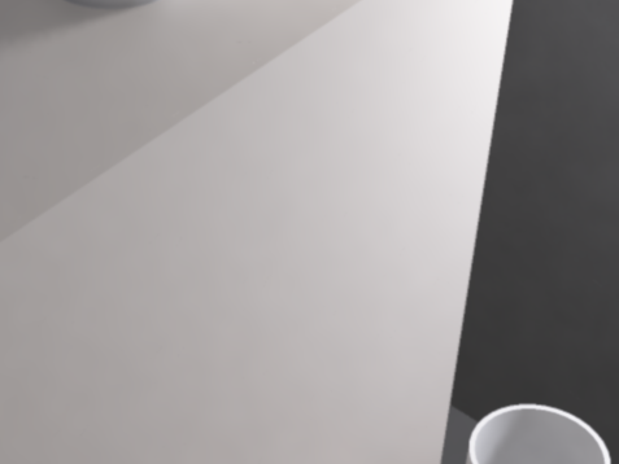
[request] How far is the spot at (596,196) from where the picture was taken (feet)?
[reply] Close to 4.2 feet.
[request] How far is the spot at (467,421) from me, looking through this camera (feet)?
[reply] Looks like 3.3 feet.
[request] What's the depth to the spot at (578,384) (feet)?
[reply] 4.7 feet from the camera.
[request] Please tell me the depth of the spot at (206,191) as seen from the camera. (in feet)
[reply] I'd estimate 1.7 feet.
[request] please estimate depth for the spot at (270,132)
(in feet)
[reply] Around 1.7 feet.
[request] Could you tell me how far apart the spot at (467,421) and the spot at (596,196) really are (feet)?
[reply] Best guess: 1.2 feet.
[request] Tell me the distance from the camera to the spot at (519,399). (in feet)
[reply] The spot at (519,399) sits about 4.9 feet away.
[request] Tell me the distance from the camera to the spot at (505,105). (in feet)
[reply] Roughly 4.3 feet from the viewpoint.
